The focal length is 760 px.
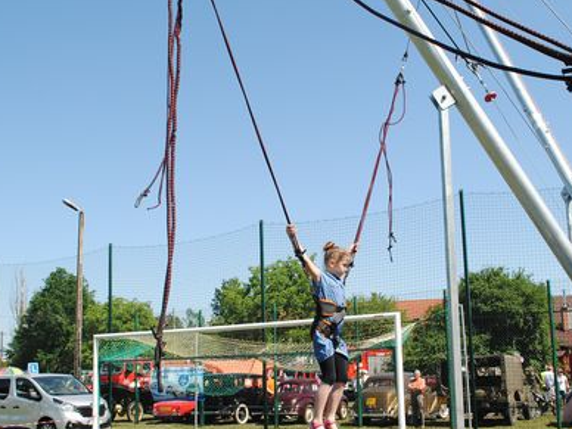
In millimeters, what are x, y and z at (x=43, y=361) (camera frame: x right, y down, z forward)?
(-14113, 8635, 45156)

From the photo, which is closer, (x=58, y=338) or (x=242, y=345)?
(x=242, y=345)

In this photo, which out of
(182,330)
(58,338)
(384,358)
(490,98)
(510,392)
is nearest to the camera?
(490,98)

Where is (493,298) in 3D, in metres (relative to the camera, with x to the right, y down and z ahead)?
(6.77, 2.74, 24.33)

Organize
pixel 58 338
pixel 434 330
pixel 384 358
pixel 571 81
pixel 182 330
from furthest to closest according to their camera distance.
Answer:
pixel 58 338, pixel 384 358, pixel 434 330, pixel 182 330, pixel 571 81

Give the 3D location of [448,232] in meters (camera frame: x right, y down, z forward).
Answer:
(0.59, 0.06, 2.70)

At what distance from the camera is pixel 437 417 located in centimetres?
1358

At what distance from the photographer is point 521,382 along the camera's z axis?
12.8 metres

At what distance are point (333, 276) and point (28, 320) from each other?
44.9m

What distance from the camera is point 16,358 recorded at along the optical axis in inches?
1818

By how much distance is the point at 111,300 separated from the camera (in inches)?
582

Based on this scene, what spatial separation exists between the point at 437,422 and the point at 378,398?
129 centimetres

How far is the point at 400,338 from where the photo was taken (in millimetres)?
8256

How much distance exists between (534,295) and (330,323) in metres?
23.8

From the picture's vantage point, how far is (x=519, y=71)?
2591mm

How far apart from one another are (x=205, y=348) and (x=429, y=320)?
5.08 meters

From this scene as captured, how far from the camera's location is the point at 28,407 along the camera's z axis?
43.2ft

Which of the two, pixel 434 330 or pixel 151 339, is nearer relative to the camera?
pixel 151 339

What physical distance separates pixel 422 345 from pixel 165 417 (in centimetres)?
924

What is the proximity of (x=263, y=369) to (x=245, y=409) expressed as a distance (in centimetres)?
300

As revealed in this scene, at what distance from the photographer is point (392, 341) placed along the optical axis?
9.32 meters

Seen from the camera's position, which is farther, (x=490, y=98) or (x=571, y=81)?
(x=490, y=98)

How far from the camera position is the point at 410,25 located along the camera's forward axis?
309cm
